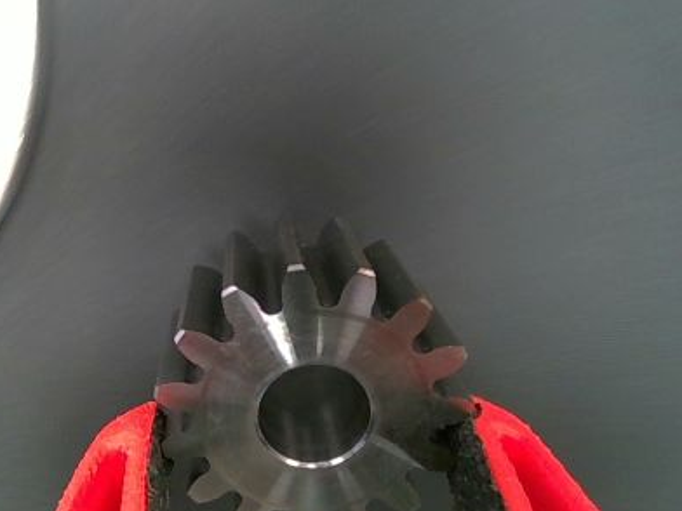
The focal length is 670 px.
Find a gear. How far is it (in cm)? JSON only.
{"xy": [303, 371], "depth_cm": 8.8}
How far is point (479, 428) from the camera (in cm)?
8.4
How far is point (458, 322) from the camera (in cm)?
13.2
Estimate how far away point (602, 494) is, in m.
0.145
